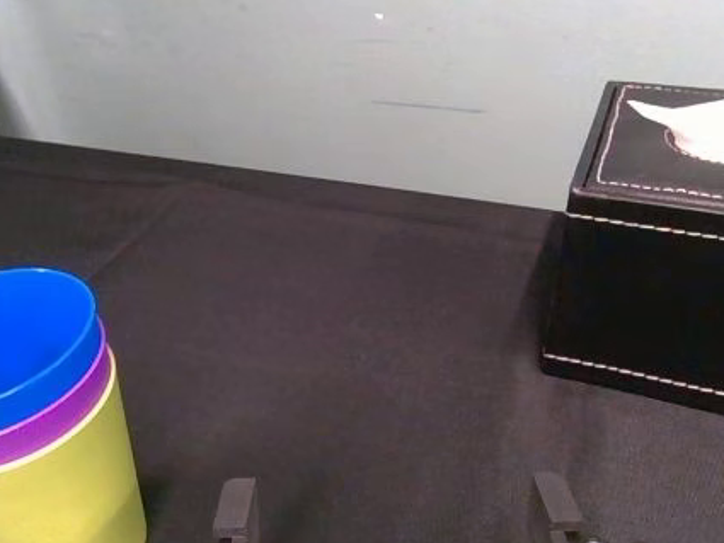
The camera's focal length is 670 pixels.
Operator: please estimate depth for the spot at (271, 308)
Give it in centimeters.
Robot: 36.0
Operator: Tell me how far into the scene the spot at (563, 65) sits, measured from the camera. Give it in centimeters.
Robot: 62.7
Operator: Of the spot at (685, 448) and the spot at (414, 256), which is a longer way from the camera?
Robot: spot at (414, 256)
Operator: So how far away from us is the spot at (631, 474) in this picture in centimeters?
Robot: 26.4
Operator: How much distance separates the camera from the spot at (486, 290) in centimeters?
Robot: 36.5
